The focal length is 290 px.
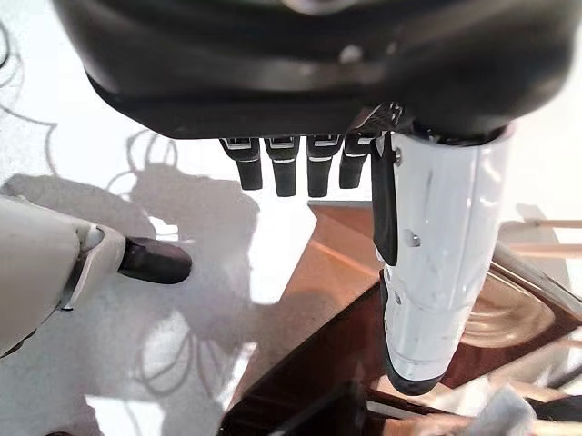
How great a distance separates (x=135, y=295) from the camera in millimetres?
407

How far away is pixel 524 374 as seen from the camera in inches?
30.20

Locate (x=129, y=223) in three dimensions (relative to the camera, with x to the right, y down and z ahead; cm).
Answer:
(-23.5, 1.4, 40.8)

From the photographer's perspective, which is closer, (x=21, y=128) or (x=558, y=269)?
(x=21, y=128)

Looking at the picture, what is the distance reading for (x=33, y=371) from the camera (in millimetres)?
364

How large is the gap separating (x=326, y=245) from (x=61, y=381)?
409 millimetres

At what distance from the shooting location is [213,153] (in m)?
0.456

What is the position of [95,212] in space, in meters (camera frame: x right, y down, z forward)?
(-0.272, -0.003, 0.393)

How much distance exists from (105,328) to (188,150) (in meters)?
0.270

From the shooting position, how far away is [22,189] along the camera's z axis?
36.6cm

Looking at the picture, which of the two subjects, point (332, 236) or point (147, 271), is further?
point (332, 236)

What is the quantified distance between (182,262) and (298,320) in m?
0.211

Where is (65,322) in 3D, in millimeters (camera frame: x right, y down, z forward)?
(-301, 141, 379)

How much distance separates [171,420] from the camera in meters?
0.417

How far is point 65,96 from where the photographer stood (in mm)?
386

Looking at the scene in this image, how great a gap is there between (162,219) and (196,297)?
126mm

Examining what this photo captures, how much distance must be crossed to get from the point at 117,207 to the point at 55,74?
0.190m

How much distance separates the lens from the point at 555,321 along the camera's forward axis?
28.7 cm

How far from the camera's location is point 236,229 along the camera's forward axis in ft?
1.520

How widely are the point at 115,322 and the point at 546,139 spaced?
3.287 feet
